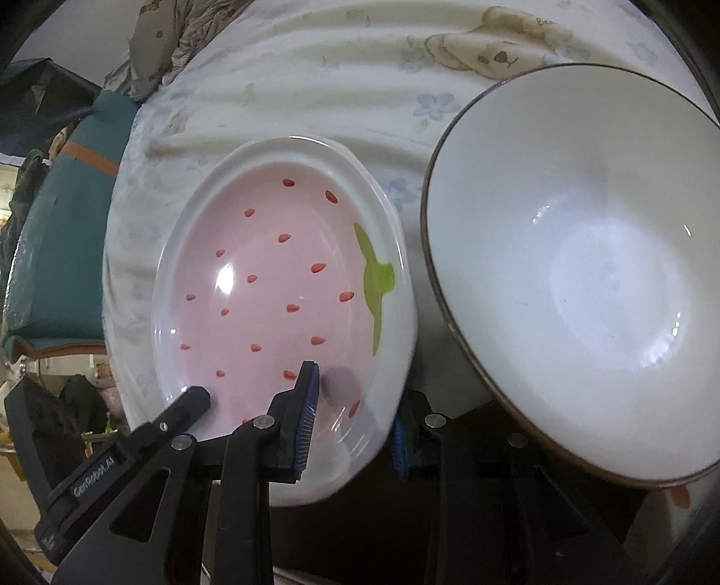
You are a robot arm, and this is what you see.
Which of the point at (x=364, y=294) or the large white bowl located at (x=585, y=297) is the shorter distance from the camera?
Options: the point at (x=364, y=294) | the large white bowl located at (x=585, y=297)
the large white bowl located at (x=585, y=297)
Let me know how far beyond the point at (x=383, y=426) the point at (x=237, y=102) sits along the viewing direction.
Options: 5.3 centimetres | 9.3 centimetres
9.3 centimetres
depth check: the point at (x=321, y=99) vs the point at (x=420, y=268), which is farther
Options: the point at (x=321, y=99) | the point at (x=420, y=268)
the point at (x=321, y=99)
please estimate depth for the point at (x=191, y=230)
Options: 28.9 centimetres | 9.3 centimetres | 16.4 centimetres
16.4 centimetres
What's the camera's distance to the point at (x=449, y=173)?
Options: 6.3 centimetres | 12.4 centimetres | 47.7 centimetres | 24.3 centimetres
6.3 centimetres
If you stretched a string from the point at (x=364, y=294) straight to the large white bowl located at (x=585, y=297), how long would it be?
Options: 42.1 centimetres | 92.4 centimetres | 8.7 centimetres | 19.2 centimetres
8.7 centimetres
